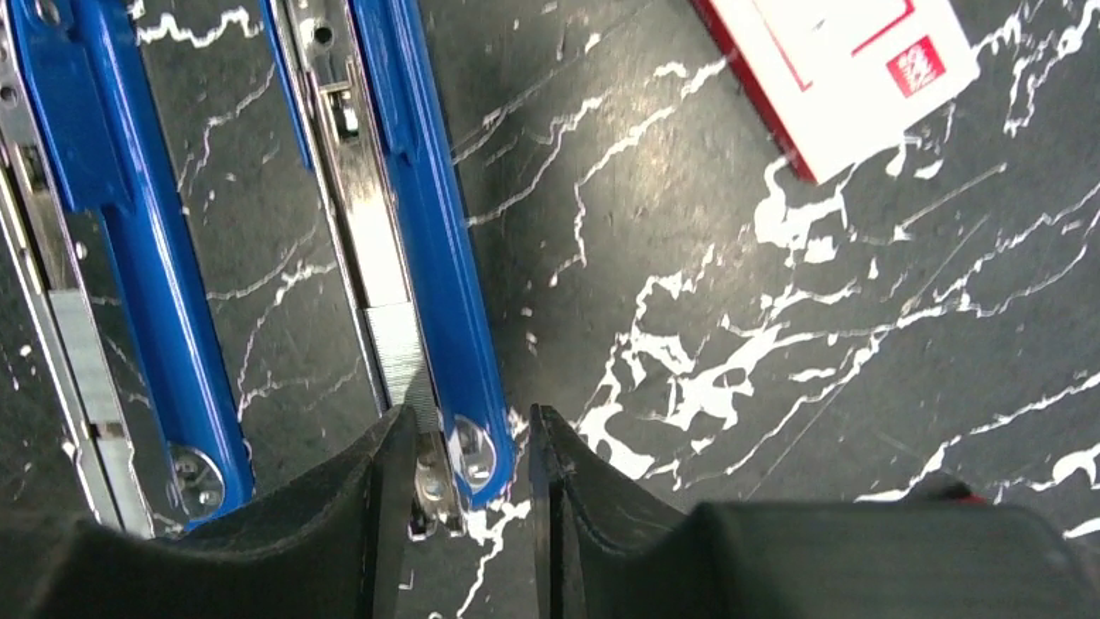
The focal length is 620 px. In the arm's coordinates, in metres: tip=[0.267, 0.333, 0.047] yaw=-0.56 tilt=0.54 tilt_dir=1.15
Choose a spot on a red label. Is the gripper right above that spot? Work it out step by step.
Red label: at (914, 69)
Where the gripper would land: (473, 401)
Error right in the image ≈ 0.097 m
Error up in the image ≈ 0.079 m
Image right, in the arm's axes = (cos(yaw), sin(yaw)) = (cos(-0.56), sin(-0.56)) = (0.847, -0.531)
Image up, in the arm's axes = (-sin(yaw), cos(yaw)) = (0.531, 0.847)
Move = error right · image right + error up · image up = 0.097 · (0.847, -0.531) + 0.079 · (0.531, 0.847) = (0.124, 0.015) m
Target = tip + move = (0.267, 0.333) + (0.124, 0.015) = (0.391, 0.348) m
Distance to move = √(0.124² + 0.015²) = 0.125 m
Lined up (within 0.02 m)? 0.125 ≥ 0.02, so no
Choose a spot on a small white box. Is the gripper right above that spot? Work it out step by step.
Small white box: at (847, 64)
Where the gripper would land: (473, 401)
Error right in the image ≈ 0.082 m
Error up in the image ≈ 0.080 m
Image right, in the arm's axes = (cos(yaw), sin(yaw)) = (cos(-0.56), sin(-0.56)) = (0.847, -0.531)
Image up, in the arm's axes = (-sin(yaw), cos(yaw)) = (0.531, 0.847)
Move = error right · image right + error up · image up = 0.082 · (0.847, -0.531) + 0.080 · (0.531, 0.847) = (0.112, 0.024) m
Target = tip + move = (0.267, 0.333) + (0.112, 0.024) = (0.379, 0.357) m
Distance to move = √(0.112² + 0.024²) = 0.115 m
Lined up (within 0.02 m)? 0.115 ≥ 0.02, so no
